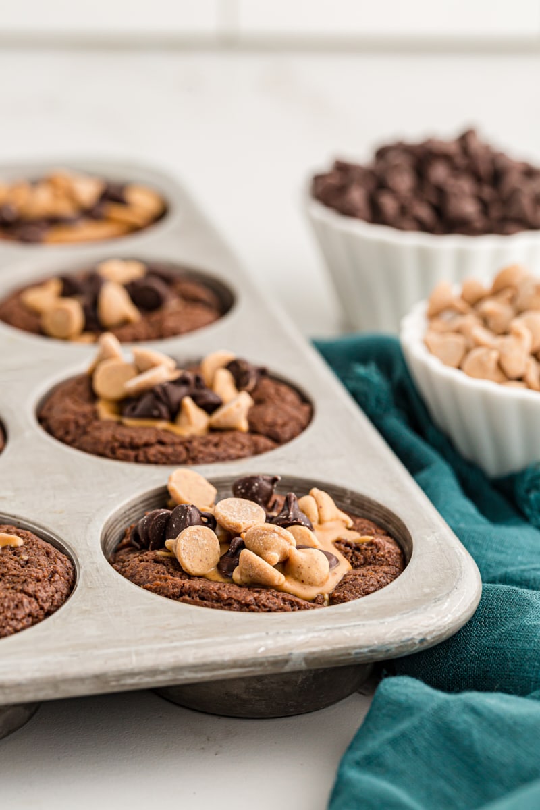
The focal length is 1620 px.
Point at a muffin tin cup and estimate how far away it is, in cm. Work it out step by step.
Location: (272, 692)
Edges: (160, 696), (364, 683)
Apparent span = sqrt((364 - 160)**2 + (696 - 683)**2) = 204 px
Actual span ~ 4.6 cm
Depth = focal length * actual span / apparent span = 1620 * 4.6 / 204 = 36.5 cm
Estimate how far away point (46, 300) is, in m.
0.516
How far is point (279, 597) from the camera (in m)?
0.360
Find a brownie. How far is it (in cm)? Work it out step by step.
Location: (252, 598)
Edges: (123, 576), (402, 568)
Apparent span = sqrt((402 - 123)**2 + (576 - 568)**2) = 279 px
Actual span ~ 6.3 cm
Depth = focal length * actual span / apparent span = 1620 * 6.3 / 279 = 36.6 cm
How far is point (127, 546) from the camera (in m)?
0.386
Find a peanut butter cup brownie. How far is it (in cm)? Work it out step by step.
Location: (254, 549)
Edges: (121, 542), (402, 556)
Apparent span = sqrt((402 - 121)**2 + (556 - 542)**2) = 281 px
Actual span ~ 6.5 cm
Depth = focal length * actual span / apparent span = 1620 * 6.5 / 281 = 37.5 cm
